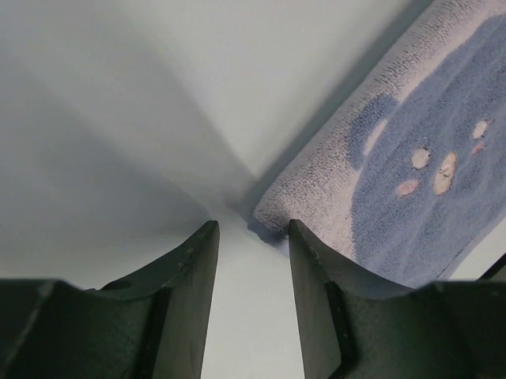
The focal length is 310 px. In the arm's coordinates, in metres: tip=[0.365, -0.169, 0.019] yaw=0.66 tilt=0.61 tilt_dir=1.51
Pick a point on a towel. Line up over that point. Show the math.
Towel: pixel (398, 183)
Going straight down, the gripper lands at: (242, 223)
Offset right in the picture ~ 0.101 m
Offset up in the picture ~ 0.004 m
Picture right, in the arm's axes = (cos(yaw), sin(yaw)) = (cos(0.66), sin(0.66)) = (0.790, 0.613)
Picture up, in the arm's axes = (-sin(yaw), cos(yaw)) = (-0.613, 0.790)
Move = offset right * picture right + offset up * picture up = 0.101 * (0.790, 0.613) + 0.004 * (-0.613, 0.790) = (0.077, 0.065) m
New position = tip + move = (0.365, -0.169) + (0.077, 0.065) = (0.442, -0.104) m
Distance to move = sqrt(0.077**2 + 0.065**2) = 0.101 m
Lined up already (within 0.02 m)? 0.101 >= 0.02, so no
